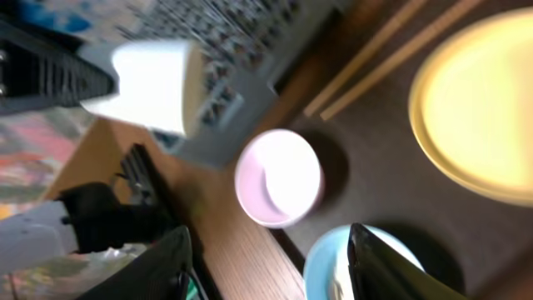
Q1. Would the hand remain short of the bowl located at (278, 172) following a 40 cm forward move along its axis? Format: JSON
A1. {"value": false}

